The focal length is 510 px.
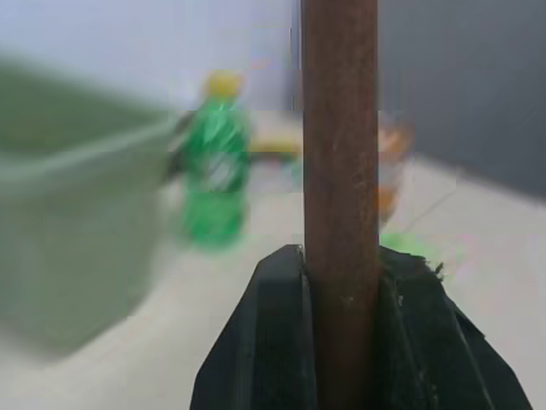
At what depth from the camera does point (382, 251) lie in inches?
3.35

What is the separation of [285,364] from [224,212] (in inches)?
16.26

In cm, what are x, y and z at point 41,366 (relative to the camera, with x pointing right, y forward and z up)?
(-15.2, 33.7, -10.7)

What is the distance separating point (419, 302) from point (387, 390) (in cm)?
1.4

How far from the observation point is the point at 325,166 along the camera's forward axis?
74mm

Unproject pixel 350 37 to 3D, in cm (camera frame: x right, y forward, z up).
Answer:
(1.1, 7.1, 2.3)

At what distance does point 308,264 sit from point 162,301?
356 millimetres

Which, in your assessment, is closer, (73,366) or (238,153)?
(73,366)

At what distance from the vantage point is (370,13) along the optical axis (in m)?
0.072

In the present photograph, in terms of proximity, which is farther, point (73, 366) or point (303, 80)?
point (73, 366)

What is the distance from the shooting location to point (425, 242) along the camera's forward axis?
1.774 ft

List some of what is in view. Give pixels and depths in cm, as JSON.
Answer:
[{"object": "brown rod", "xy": [339, 99], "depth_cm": 7.2}]

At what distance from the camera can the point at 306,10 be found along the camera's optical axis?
75mm

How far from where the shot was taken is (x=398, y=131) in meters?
0.508

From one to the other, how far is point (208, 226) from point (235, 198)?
0.121ft

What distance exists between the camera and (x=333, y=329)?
7.8 centimetres

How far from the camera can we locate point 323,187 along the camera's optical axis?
0.245 ft

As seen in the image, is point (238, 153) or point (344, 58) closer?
point (344, 58)
